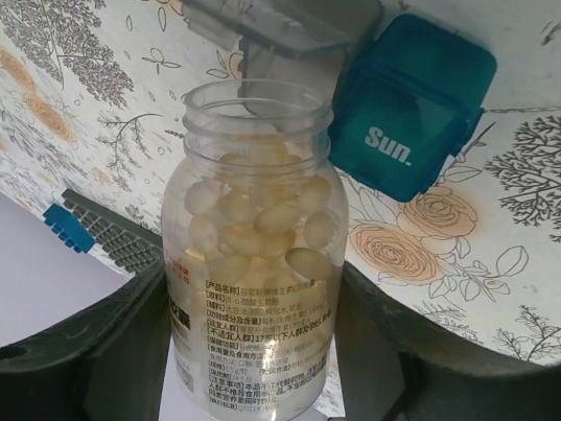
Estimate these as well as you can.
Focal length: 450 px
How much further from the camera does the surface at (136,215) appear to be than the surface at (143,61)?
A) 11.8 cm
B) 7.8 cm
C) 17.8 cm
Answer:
C
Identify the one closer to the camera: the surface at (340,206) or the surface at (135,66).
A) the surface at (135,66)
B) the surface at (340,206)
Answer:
B
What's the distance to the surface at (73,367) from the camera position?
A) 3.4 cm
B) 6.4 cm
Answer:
B
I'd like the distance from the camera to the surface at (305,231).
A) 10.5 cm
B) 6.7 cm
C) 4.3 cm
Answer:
A
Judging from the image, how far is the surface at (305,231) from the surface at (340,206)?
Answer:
1.3 cm
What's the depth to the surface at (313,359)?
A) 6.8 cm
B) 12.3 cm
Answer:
B
